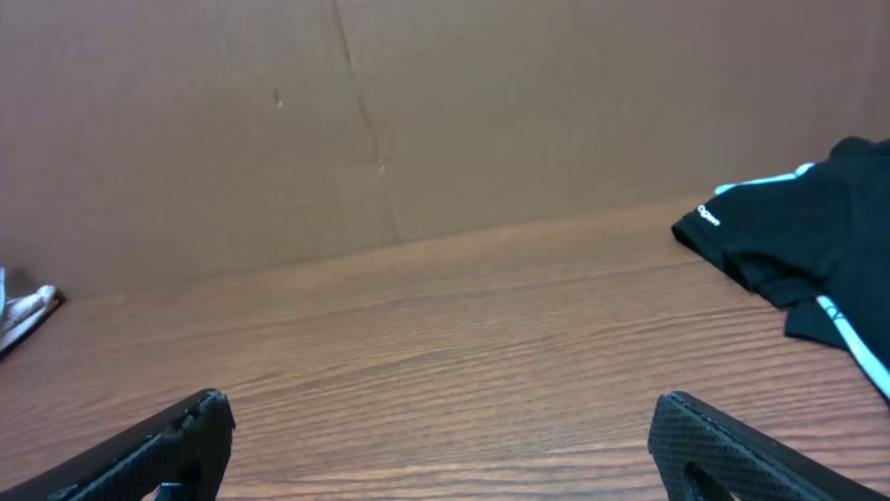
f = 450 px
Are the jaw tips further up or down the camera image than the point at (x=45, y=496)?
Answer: Up
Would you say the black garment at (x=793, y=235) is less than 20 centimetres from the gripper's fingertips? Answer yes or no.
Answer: No
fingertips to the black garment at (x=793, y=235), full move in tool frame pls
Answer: Right: 30.7 centimetres, down: 8.1 centimetres and forward: 29.1 centimetres
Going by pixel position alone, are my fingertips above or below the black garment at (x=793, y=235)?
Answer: Below
